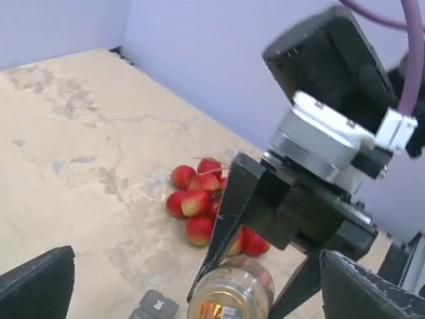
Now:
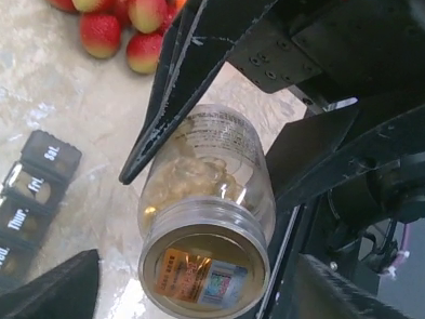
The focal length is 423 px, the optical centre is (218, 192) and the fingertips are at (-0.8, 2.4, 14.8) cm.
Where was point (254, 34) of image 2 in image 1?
[255, 213]
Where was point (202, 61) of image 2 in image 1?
[224, 227]
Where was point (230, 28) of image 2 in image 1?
[235, 209]
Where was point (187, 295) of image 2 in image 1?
out of view
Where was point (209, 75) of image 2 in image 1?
[228, 234]
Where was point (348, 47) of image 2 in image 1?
[301, 218]
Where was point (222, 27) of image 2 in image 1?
[231, 209]
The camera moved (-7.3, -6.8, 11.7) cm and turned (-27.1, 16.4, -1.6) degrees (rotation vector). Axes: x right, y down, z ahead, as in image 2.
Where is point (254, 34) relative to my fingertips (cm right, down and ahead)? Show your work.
Match in image 1: (255, 213)
Lens distortion: small
Corrected for the turn = (255, 213) rotated by (27.1, -16.4, 1.6) degrees = (130, -2)
Disparity in x = 130 - 254 = -124 px
Pixels from centre = 130 - 218 = -88 px
Depth = (focal length × move right - pixels from centre × move ahead) / disparity = (423 × (-7.3) - (-88) × 11.7) / (-124) = (-3087.9 - (-1029.6)) / (-124) = -2058.3 / (-124) = 16.6 cm
Right of the camera = (x - centre x) × depth / focal length = (254 - 218) × 16.6 / 423 = 1.4 cm
Down from the camera = (y - centre y) × depth / focal length = (34 - 192) × 16.6 / 423 = -6.2 cm
Offset = (right, down, depth) - fingertips = (1.4, -6.2, 16.6) - (-0.8, 2.4, 14.8) = (2.2, -8.6, 1.8) cm
Between the fingers? no
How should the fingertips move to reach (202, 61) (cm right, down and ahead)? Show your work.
Match in image 1: (224, 227)
Lens distortion: small
Corrected for the turn = (224, 227) rotated by (27.1, -16.4, 1.6) degrees = (95, 12)
Disparity in x = 95 - 202 = -107 px
Pixels from centre = 95 - 218 = -123 px
Depth = (focal length × move right - pixels from centre × move ahead) / disparity = (423 × (-7.3) - (-123) × 11.7) / (-107) = (-3087.9 - (-1439.1)) / (-107) = -1648.8 / (-107) = 15.4 cm
Right of the camera = (x - centre x) × depth / focal length = (202 - 218) × 15.4 / 423 = -0.6 cm
Down from the camera = (y - centre y) × depth / focal length = (61 - 192) × 15.4 / 423 = -4.8 cm
Offset = (right, down, depth) - fingertips = (-0.6, -4.8, 15.4) - (-0.8, 2.4, 14.8) = (0.2, -7.2, 0.6) cm
Between the fingers? no
